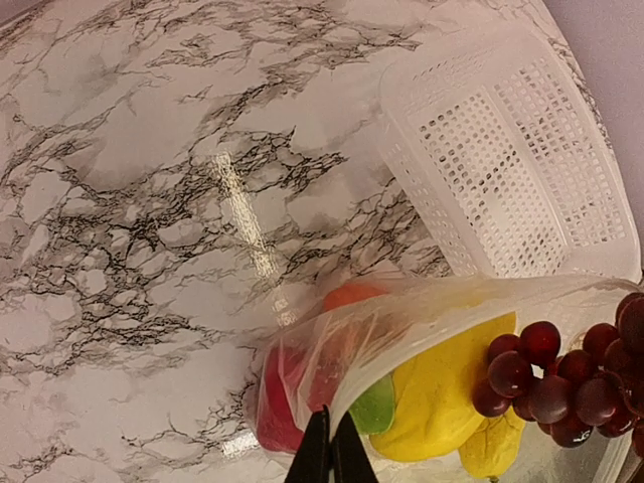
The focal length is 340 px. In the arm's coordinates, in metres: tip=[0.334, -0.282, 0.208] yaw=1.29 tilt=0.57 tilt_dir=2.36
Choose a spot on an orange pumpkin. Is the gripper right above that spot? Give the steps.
Orange pumpkin: pixel (347, 295)
Where the gripper would land: (264, 326)
Offset right in the image ≈ 0.066 m
Offset up in the image ≈ 0.027 m
Image right, in the arm's axes = (cos(yaw), sin(yaw)) = (cos(1.29), sin(1.29)) = (0.277, 0.961)
Image up, in the arm's axes = (-sin(yaw), cos(yaw)) = (-0.961, 0.277)
Move = offset right × image right + offset up × image up = 0.066 × (0.277, 0.961) + 0.027 × (-0.961, 0.277) = (-0.008, 0.071) m
Target = tip + move = (0.334, -0.282) + (-0.008, 0.071) = (0.326, -0.211) m
Length of the move = √((-0.008)² + 0.071²) = 0.071 m
Lined up (within 0.02 m)? 0.071 ≥ 0.02, so no
